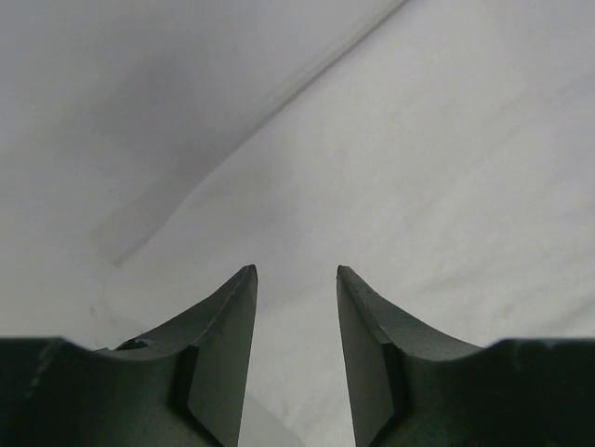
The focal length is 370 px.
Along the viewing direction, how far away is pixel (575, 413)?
The depth is 3.0 centimetres.
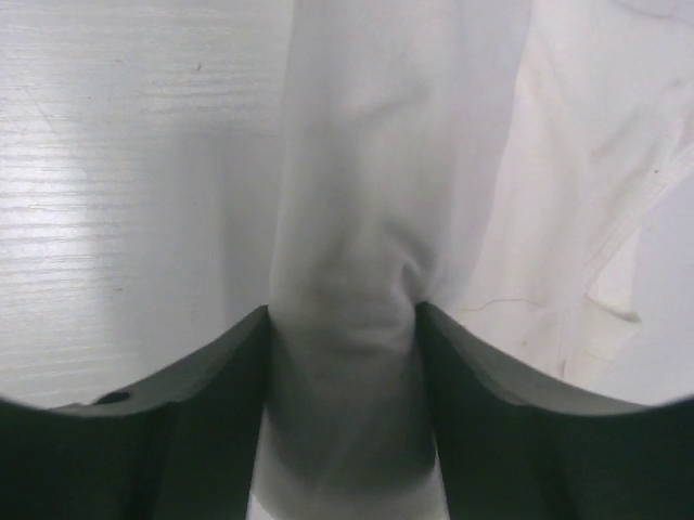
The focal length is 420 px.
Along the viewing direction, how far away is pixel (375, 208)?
The depth is 12.2 centimetres.
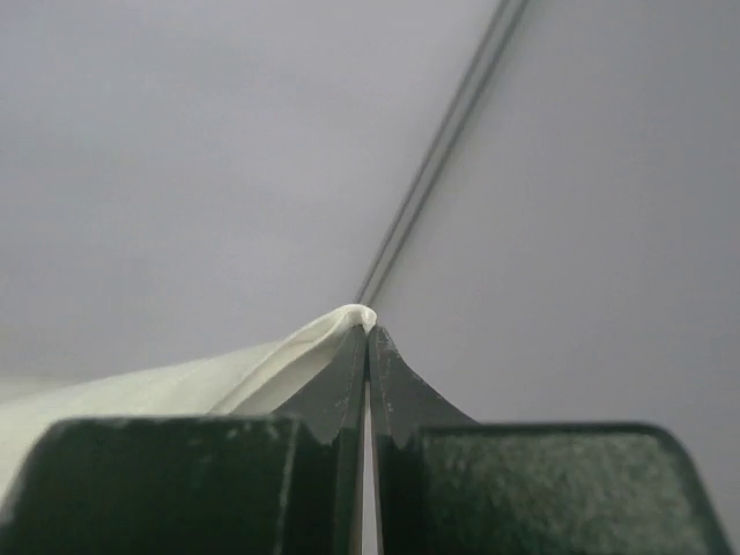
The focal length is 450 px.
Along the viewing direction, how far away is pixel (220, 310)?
The depth is 70.5 centimetres.
